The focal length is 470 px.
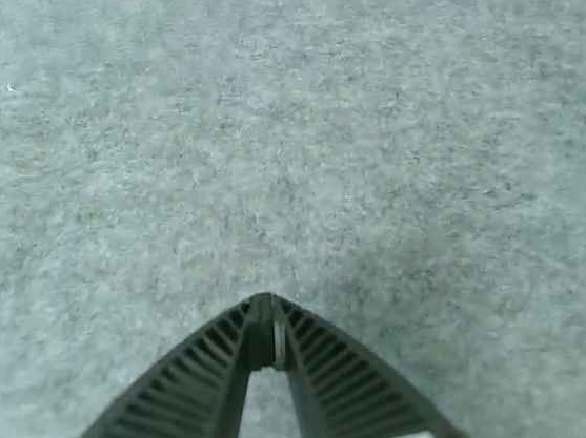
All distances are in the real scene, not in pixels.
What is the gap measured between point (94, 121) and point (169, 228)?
8.5 cm

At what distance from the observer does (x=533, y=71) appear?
279 mm

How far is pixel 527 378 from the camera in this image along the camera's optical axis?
0.642ft

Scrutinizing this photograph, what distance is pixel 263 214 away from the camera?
236 mm

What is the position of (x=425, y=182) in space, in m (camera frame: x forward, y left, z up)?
(0.244, -0.068, 0.019)

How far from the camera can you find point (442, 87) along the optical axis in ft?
0.900

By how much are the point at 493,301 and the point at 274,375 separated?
4.05 inches

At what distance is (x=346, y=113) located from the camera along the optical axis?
267 millimetres

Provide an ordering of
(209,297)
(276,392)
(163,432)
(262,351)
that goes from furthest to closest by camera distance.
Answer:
(209,297)
(276,392)
(262,351)
(163,432)

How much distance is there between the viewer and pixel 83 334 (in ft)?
0.687

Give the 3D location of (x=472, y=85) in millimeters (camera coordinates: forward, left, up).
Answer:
(275, -104, 77)

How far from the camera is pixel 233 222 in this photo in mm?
234

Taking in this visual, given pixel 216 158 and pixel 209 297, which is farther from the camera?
pixel 216 158

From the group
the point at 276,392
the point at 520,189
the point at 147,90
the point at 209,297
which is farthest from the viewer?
the point at 147,90

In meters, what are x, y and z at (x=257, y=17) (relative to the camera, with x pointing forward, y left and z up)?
(0.307, 0.023, 0.129)

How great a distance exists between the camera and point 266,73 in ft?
0.929

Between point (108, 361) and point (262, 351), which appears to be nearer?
point (262, 351)

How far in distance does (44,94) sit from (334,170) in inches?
6.84

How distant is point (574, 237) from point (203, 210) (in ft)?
0.592

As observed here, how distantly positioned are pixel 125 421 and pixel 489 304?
0.173 metres

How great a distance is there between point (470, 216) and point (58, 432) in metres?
0.205

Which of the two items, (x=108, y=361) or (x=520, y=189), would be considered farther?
(x=520, y=189)

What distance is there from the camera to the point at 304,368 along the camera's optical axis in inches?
3.96
